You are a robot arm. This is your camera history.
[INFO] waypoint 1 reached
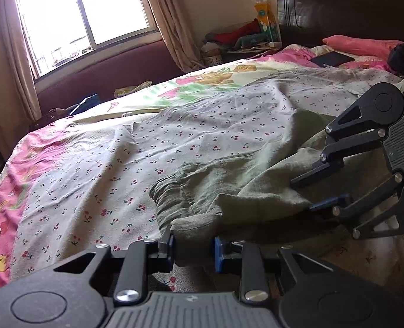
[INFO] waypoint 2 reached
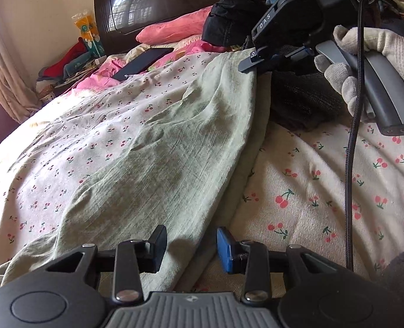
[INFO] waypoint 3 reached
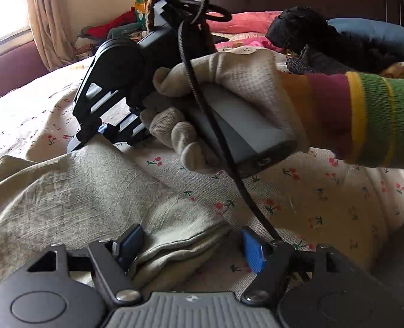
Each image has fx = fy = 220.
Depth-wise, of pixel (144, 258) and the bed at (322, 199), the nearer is pixel (144, 258).
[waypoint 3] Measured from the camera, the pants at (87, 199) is 15 centimetres away.
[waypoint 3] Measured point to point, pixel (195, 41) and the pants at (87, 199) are 14 centimetres apart.
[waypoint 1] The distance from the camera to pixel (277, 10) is 137 centimetres.
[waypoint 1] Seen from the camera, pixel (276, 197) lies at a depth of 17 centimetres.
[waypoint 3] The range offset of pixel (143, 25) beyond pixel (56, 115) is 113 centimetres.
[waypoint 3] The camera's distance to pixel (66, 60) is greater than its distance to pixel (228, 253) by 142 centimetres.
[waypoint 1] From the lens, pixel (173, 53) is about 195 centimetres away.
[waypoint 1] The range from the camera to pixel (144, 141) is 48 centimetres.
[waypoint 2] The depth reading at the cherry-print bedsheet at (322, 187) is 18 centimetres.
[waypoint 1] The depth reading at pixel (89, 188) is 31 centimetres.
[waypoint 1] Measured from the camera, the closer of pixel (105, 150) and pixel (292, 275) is pixel (292, 275).
